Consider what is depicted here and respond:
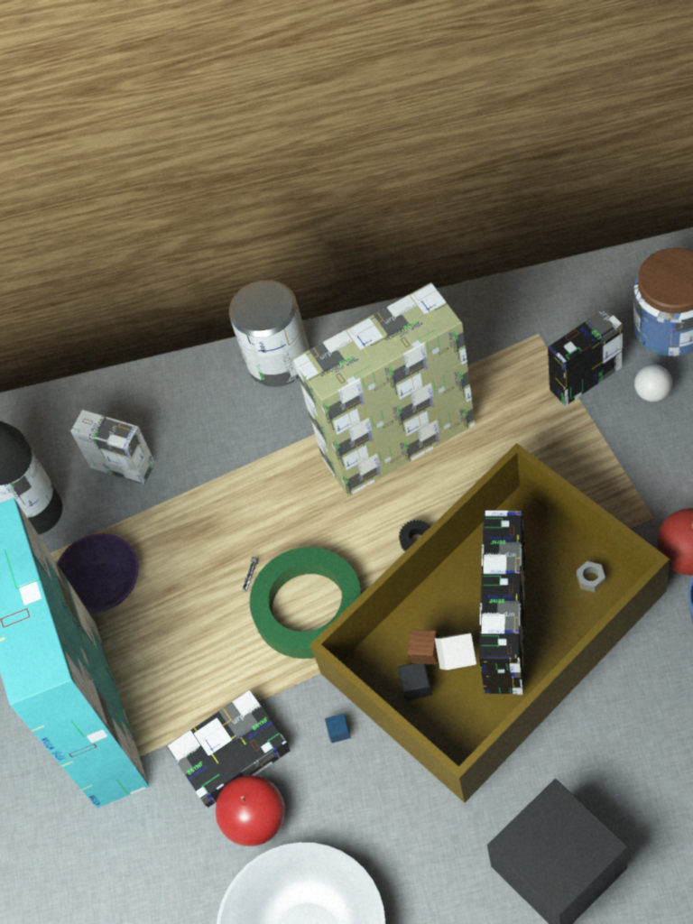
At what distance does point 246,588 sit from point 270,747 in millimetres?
188

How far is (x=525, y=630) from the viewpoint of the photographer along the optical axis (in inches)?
66.43

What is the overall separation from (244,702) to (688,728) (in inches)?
17.15

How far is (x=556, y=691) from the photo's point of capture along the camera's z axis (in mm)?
1613

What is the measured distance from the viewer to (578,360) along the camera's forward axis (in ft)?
5.748

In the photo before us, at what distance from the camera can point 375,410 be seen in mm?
1685

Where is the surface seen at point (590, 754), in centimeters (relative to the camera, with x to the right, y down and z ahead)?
(23.7, 28.4, 162.0)

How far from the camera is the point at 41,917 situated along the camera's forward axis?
1.612 m

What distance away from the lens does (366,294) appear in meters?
2.268

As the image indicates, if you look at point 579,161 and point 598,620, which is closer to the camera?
point 598,620

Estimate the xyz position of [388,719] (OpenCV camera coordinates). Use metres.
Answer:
(0.040, 0.247, 1.601)

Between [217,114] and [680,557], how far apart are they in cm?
73.5

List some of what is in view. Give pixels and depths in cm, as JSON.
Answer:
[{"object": "can", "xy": [269, 331], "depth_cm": 178.0}, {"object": "bowl", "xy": [100, 570], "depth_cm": 178.3}]

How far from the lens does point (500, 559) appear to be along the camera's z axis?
1628 mm

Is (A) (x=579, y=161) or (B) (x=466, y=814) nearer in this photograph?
(B) (x=466, y=814)

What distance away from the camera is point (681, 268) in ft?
5.796

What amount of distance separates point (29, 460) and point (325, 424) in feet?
1.026

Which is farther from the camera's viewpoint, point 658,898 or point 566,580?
point 566,580
